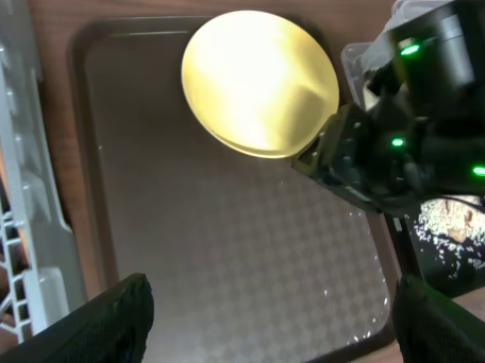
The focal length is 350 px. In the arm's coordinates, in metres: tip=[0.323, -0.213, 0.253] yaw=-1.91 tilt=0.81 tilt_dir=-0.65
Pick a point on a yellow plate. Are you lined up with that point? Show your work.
Yellow plate: pixel (257, 70)
Going straight down, the gripper lands at: (183, 283)
Offset right in the image ≈ 0.065 m
Offset up in the image ≈ 0.242 m
Image right, in the arm's axes = (cos(yaw), sin(yaw)) = (cos(-1.91), sin(-1.91)) = (-0.333, -0.943)
Image up, in the arm's axes = (-sin(yaw), cos(yaw)) = (0.943, -0.333)
Move = offset right · image right + offset up · image up = 0.065 · (-0.333, -0.943) + 0.242 · (0.943, -0.333) = (0.207, -0.142) m
Goal = tip + move = (0.323, -0.213) + (0.207, -0.142) = (0.530, -0.355) m
Length of the move = √(0.207² + (-0.142)²) = 0.251 m
Lined up (within 0.02 m)? 0.251 ≥ 0.02, so no
